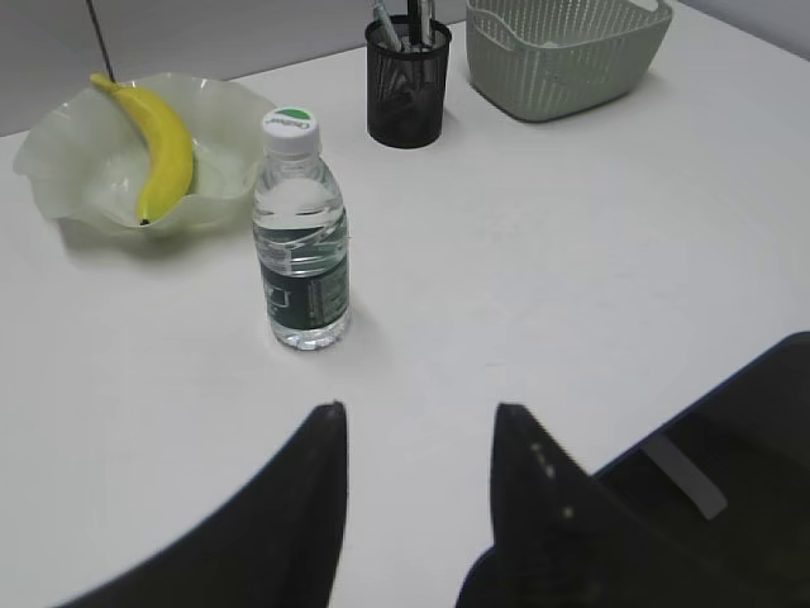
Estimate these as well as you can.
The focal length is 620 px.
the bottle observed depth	37.4cm.
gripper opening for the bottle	5.7cm.
